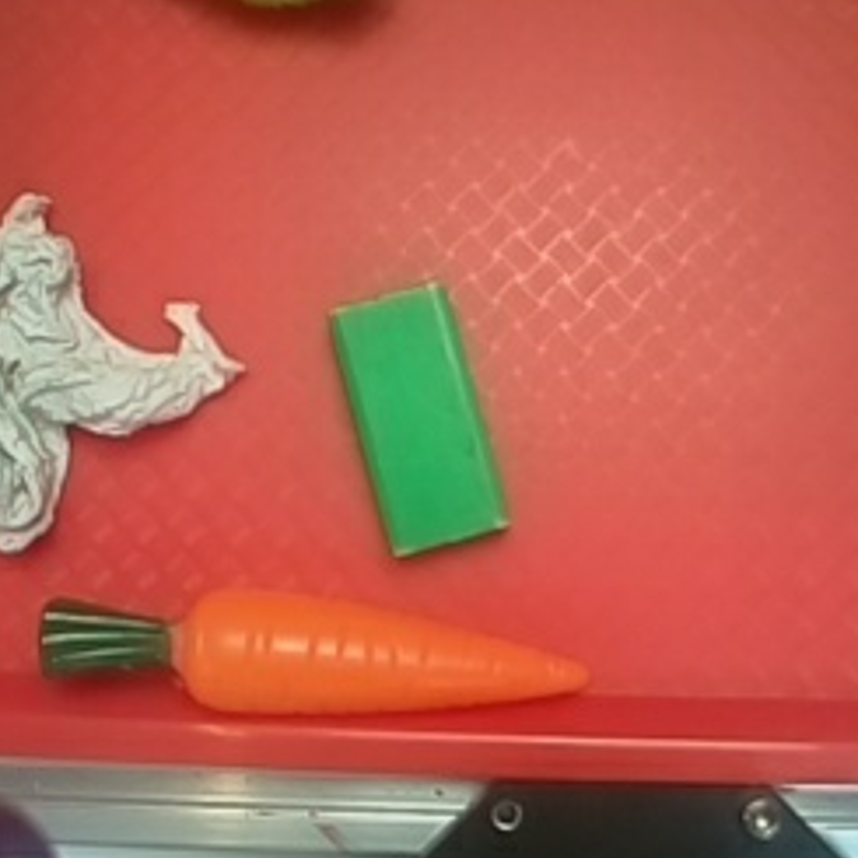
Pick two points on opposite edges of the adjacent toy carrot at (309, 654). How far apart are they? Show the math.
Physical size ≈ 11.8 cm
Edge pixels: (40, 654), (555, 654)
Apparent size = 555 − 40 = 515 px
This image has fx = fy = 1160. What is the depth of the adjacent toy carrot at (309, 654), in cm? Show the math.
Depth = focal length × physical size / apparent size = 1160 × 11.8 / 515 = 26.6 cm
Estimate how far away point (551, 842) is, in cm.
26.8
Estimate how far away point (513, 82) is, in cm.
29.3
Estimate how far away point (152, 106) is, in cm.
29.1
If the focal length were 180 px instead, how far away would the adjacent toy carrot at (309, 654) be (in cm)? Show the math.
Depth = focal length × physical size / apparent size = 180 × 11.8 / 515 = 4.1 cm
